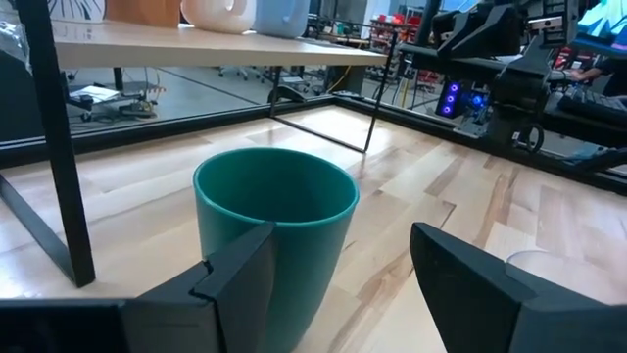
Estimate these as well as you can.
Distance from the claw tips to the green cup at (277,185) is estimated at 85mm.
